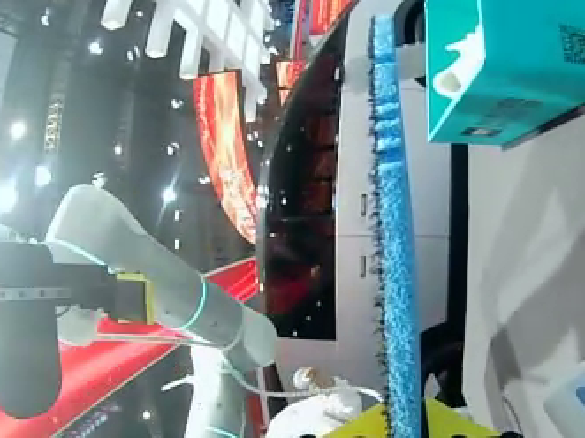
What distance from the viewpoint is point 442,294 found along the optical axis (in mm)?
2474

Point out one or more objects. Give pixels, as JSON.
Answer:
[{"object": "insole", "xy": [396, 212]}]

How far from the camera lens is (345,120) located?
263.5cm

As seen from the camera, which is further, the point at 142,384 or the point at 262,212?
the point at 142,384

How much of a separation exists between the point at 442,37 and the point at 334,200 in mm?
2071

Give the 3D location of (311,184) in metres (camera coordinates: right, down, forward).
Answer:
(0.135, -0.248, 2.712)

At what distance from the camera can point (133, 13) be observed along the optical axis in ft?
17.221

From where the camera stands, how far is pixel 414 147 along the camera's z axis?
254.5 centimetres

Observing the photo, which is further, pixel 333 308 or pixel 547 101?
pixel 333 308

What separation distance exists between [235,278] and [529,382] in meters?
6.353

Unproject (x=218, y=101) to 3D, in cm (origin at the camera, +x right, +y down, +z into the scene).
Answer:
(-142.5, -208.6, 647.2)

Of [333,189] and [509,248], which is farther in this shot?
[333,189]

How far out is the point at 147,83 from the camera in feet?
18.865

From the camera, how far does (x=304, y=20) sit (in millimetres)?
6441

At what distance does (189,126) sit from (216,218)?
1.775 metres

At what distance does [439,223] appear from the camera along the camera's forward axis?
8.206 ft

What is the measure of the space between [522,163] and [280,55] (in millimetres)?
6996

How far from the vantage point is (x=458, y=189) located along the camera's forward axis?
2.466 metres
